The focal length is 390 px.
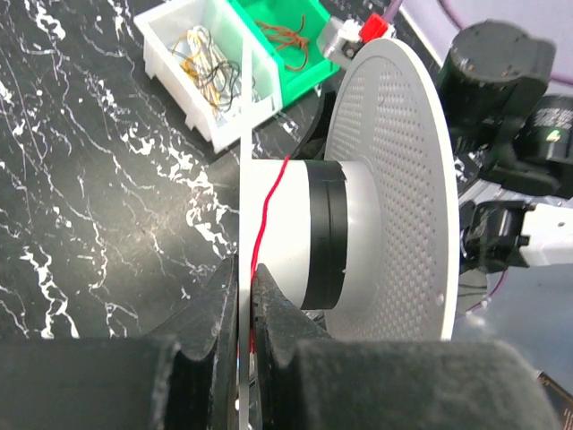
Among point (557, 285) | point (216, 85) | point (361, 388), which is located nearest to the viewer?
point (361, 388)

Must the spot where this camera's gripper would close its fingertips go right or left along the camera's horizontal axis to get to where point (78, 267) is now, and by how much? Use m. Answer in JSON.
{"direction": "left", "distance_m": 0.230}

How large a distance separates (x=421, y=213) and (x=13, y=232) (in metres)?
0.46

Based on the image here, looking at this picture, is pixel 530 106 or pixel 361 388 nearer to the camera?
pixel 361 388

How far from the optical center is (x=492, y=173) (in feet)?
1.16

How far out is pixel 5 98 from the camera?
1.449 feet

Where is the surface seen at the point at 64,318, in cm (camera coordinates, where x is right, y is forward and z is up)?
(-25.5, 41.8, -11.8)

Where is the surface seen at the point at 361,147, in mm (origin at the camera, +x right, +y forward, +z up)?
(38, 204, 35)

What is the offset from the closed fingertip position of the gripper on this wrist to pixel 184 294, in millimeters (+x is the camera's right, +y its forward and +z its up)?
(-111, 326, -80)

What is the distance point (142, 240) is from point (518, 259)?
46.7cm

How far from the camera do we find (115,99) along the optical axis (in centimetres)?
49.2

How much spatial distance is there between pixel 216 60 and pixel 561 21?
0.50 m

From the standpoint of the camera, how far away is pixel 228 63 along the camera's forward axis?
53.8cm

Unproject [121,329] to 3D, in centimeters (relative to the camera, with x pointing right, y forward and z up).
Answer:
(-19.5, 43.9, -13.5)

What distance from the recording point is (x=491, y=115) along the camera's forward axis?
31.8 centimetres

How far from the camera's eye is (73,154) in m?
0.46

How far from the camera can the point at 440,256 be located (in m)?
0.13

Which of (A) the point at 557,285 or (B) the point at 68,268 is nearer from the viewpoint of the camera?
(B) the point at 68,268

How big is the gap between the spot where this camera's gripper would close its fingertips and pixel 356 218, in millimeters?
61

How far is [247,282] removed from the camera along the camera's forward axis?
0.11m

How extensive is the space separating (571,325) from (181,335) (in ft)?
2.69

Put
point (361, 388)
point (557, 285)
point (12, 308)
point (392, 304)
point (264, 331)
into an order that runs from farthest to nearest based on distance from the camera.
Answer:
point (557, 285)
point (12, 308)
point (392, 304)
point (264, 331)
point (361, 388)

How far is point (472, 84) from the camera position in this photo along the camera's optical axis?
0.944 feet

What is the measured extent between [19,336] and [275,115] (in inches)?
17.08

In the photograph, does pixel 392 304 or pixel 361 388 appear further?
pixel 392 304

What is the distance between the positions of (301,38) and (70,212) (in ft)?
1.35

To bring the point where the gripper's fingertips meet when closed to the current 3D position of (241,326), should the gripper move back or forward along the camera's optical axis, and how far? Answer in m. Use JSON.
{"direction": "back", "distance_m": 0.037}
